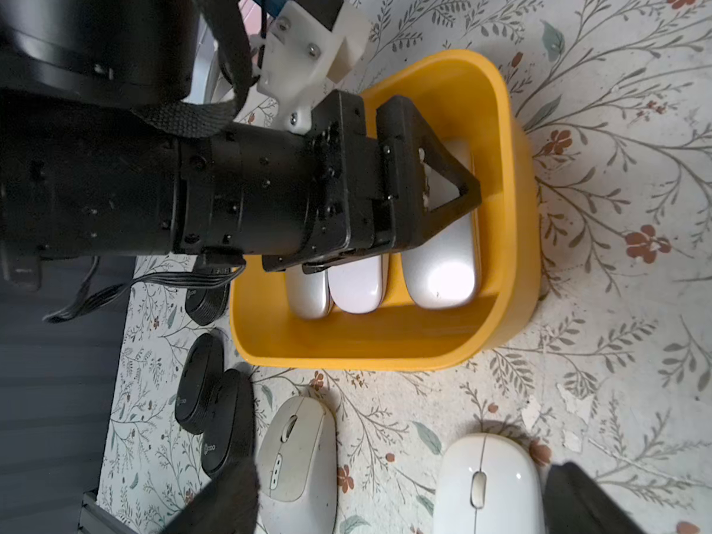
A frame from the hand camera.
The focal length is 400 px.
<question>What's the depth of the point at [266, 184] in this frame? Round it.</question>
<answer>approx. 17 centimetres</answer>
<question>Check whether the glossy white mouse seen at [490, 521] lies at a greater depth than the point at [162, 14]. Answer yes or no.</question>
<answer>yes</answer>
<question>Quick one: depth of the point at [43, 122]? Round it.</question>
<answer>approx. 13 centimetres</answer>
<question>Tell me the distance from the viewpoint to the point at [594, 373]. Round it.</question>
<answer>approx. 20 centimetres</answer>
